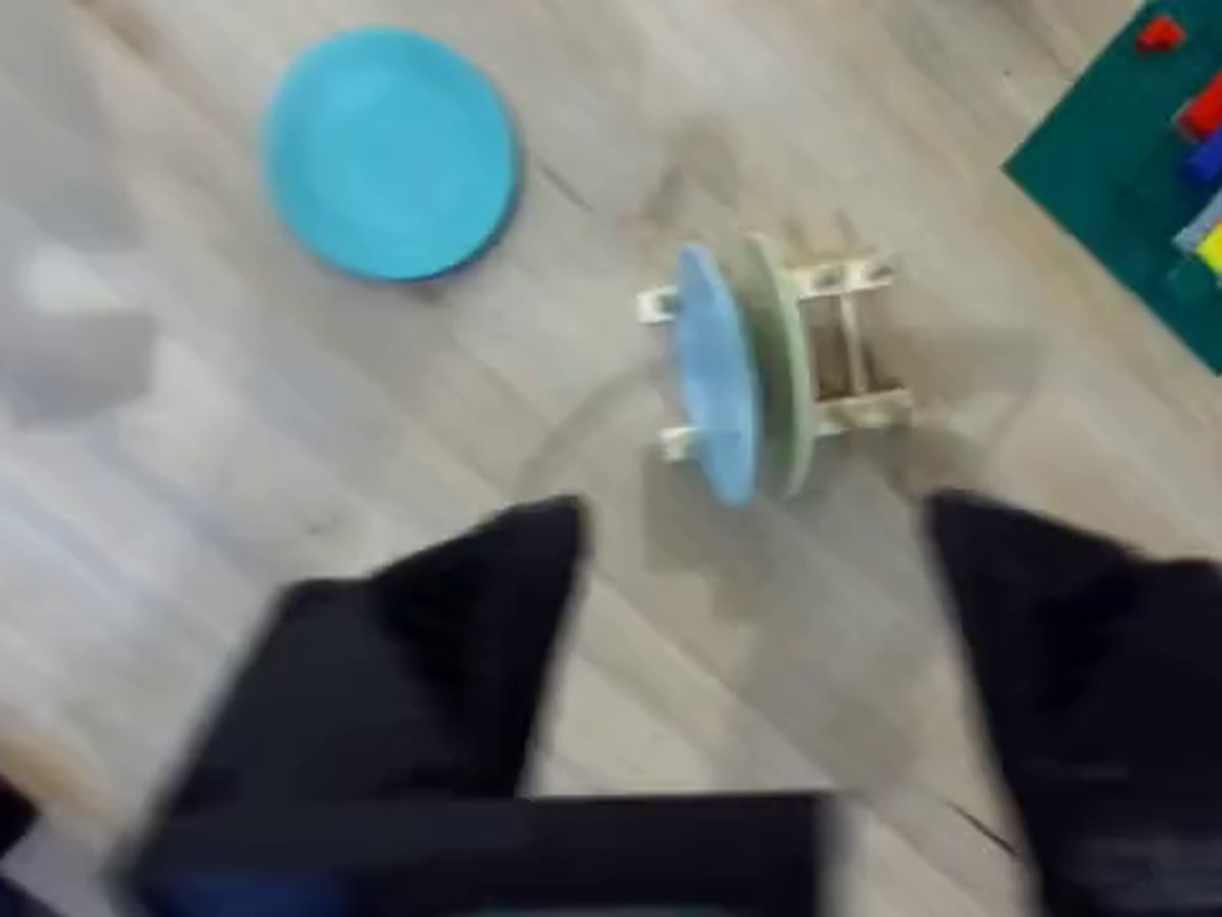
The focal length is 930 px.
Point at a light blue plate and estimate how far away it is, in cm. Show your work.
Pixel: (390, 143)
Opposite edges: (266, 154), (515, 154)
Apparent size = 515 - 266 = 249 px
Real size ≈ 11.4 cm
Distance from the camera = focal length × real size / apparent size = 930 × 11.4 / 249 = 42.6 cm
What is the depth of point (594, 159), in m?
0.45
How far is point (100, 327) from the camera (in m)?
0.44
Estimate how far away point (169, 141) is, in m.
0.43
